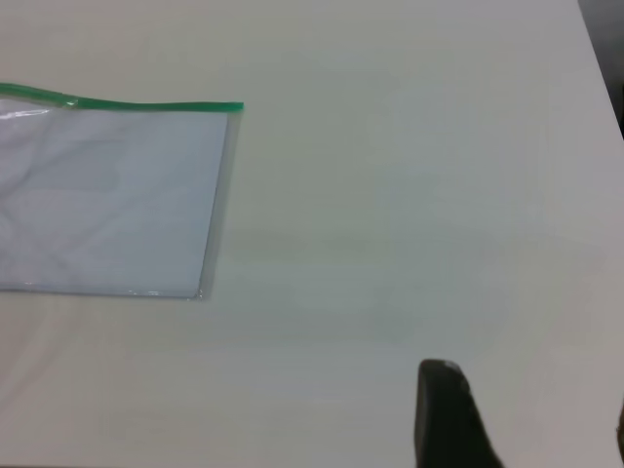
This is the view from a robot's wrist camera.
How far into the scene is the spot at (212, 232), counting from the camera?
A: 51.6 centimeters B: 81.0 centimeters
A
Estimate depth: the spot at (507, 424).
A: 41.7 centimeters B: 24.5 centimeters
A
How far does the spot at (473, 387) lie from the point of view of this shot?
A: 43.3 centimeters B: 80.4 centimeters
A
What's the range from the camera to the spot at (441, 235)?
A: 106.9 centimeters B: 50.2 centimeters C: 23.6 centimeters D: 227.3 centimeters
B
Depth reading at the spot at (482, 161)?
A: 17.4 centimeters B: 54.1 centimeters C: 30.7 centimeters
B
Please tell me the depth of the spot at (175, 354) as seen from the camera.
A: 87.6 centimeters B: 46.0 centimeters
B
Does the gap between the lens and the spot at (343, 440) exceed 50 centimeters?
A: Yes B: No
B
